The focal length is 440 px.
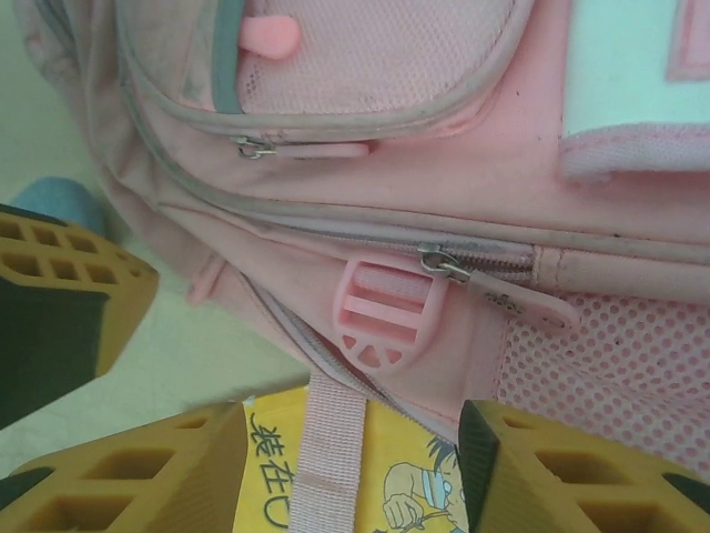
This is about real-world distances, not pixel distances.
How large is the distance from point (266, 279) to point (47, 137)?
0.23 metres

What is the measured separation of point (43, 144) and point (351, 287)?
10.40 inches

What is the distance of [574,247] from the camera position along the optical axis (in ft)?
0.37

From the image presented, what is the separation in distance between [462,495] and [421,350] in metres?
0.06

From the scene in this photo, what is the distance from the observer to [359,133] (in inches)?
5.21

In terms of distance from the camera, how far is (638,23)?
0.342 feet

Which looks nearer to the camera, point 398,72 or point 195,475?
point 195,475

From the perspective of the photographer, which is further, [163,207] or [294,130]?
[163,207]

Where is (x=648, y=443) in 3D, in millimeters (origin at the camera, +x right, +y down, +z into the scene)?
(74, 45, 108)

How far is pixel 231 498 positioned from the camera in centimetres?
8.7

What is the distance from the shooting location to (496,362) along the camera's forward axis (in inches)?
5.02

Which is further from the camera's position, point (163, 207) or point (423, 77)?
point (163, 207)

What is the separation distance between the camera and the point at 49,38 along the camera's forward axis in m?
0.19

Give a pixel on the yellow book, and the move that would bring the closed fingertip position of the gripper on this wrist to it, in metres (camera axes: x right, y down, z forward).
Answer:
[411,478], offset (0.021, 0.045, 0.066)

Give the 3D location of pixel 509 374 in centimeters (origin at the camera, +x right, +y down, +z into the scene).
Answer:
(4.5, 3.2, 12.4)

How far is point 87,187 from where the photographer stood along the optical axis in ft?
0.87

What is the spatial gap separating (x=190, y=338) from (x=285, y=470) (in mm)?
84

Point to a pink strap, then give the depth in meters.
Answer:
[333,444], 0.171 meters

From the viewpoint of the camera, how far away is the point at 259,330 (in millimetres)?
182
